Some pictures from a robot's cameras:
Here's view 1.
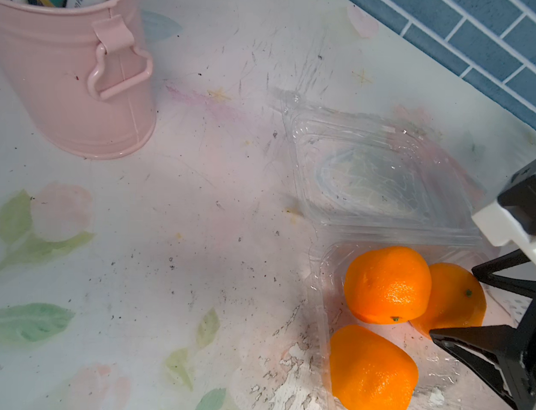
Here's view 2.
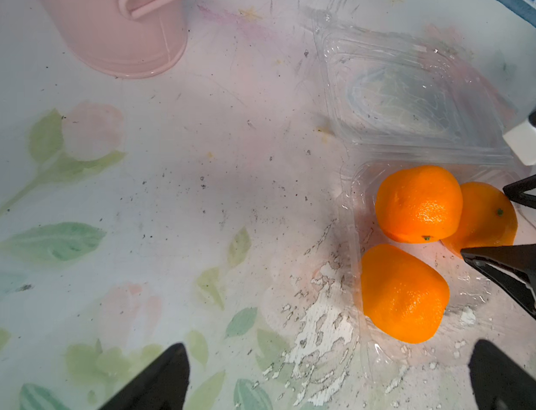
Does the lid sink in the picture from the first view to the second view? No.
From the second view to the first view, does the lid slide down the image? Yes.
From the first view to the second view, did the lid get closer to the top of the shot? Yes.
